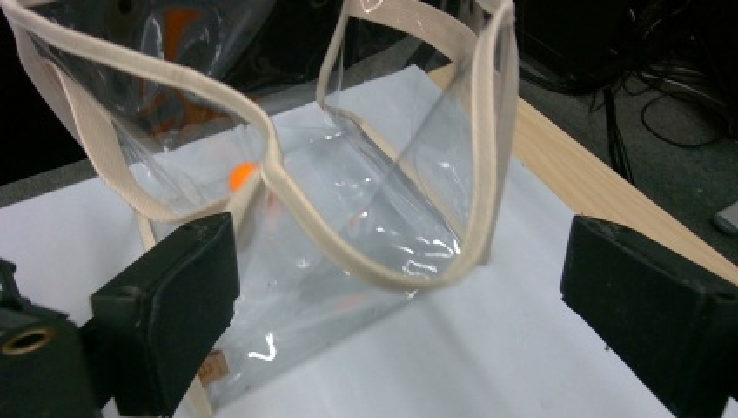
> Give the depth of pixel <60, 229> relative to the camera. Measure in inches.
Roughly 13.7 in from the viewpoint.
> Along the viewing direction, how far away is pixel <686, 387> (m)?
0.063 m from the camera.
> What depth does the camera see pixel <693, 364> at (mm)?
Looks like 62 mm.
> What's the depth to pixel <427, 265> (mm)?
Approximately 323 mm.
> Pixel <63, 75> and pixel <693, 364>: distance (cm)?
It's about 27.4 cm.
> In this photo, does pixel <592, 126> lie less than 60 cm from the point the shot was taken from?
no
